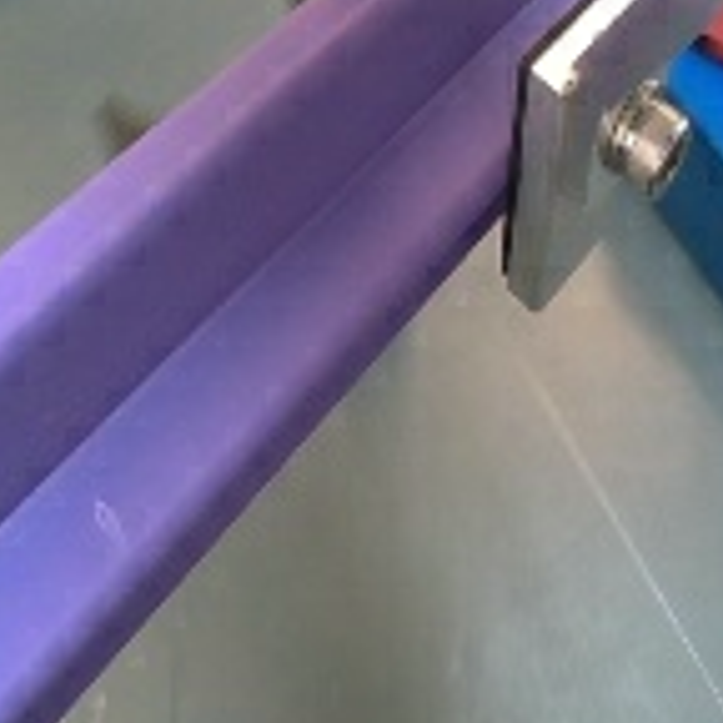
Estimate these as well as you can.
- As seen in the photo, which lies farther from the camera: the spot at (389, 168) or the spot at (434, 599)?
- the spot at (434, 599)
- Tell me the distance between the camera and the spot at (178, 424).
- 108 millimeters
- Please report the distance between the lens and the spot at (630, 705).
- 272 millimeters
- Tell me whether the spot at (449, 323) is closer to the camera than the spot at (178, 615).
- no
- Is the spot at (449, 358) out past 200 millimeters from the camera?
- yes
